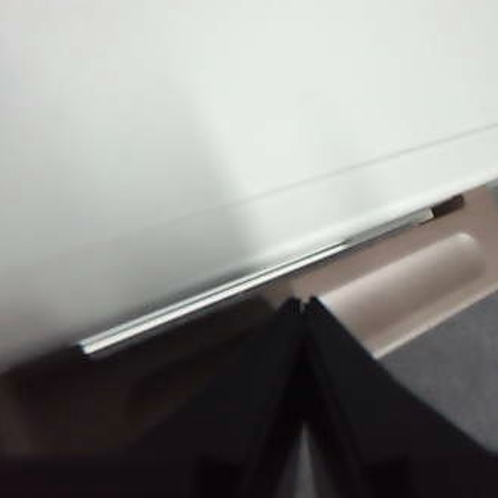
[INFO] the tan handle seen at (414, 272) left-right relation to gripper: Right
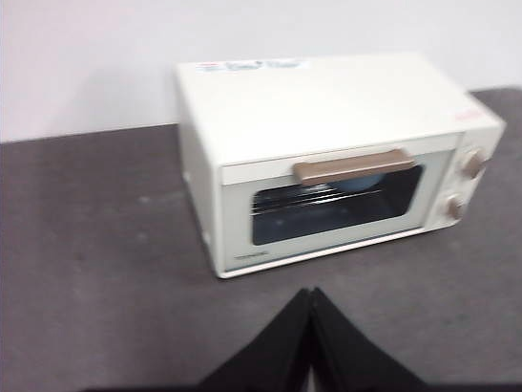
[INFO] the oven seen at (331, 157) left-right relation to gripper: Right
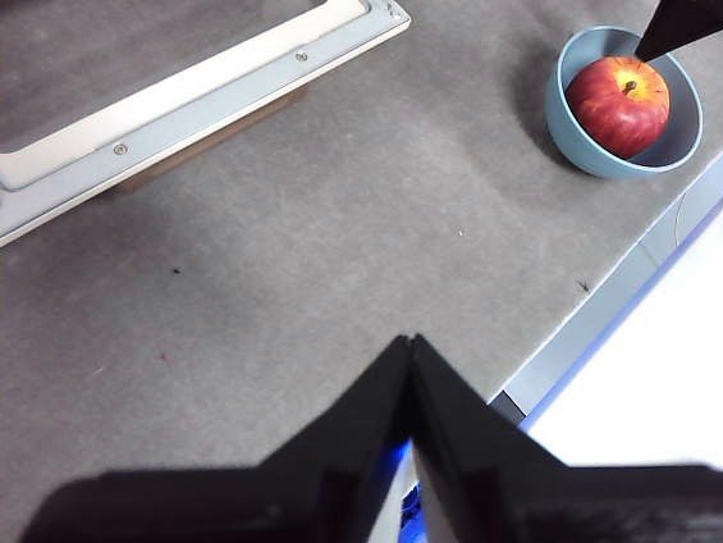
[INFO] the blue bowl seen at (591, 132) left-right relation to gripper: Right
